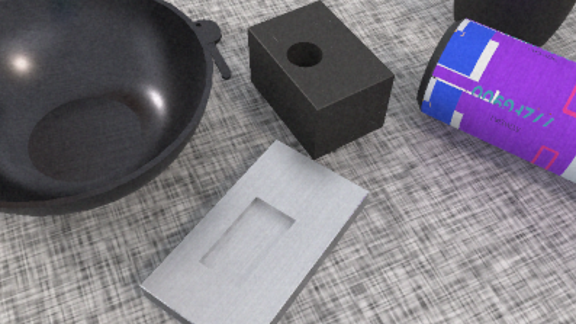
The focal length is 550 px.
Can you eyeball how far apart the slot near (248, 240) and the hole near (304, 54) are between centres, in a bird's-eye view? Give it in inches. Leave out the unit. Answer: 3.8
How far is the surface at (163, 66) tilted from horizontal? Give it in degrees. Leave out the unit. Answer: 50
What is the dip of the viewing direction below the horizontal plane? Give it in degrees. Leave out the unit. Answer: 53
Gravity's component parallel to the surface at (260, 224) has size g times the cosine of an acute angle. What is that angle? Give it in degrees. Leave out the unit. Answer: 90
